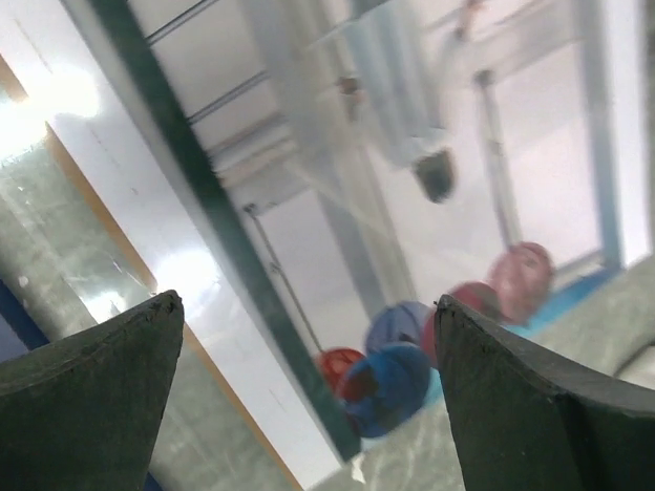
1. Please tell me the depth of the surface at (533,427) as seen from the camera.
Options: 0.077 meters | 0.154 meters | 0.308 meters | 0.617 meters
0.077 meters
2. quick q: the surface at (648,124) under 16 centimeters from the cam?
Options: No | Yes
No
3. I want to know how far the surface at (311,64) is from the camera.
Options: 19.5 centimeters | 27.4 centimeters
19.5 centimeters
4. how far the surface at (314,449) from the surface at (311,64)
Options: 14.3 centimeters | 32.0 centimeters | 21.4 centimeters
21.4 centimeters
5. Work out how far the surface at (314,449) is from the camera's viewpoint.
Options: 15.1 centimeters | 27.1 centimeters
27.1 centimeters
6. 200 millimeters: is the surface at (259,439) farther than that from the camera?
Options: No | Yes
Yes
